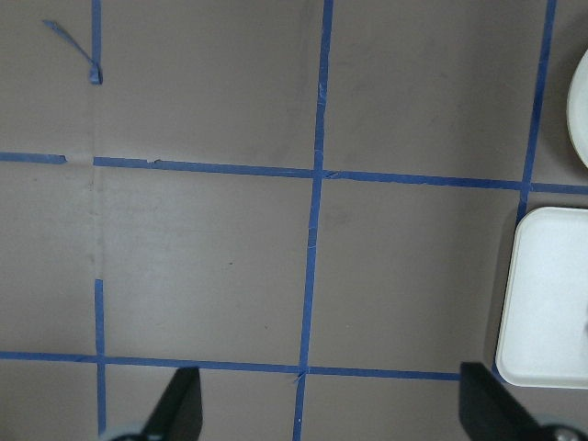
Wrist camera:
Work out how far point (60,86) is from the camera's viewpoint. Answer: Around 0.462 m
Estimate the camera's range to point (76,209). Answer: Around 0.486 m
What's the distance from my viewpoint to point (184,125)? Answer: Around 0.472 m
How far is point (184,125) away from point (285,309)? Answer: Around 0.242 m
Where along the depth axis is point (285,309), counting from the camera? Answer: Around 0.512 m
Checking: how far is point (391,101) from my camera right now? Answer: Around 0.470 m
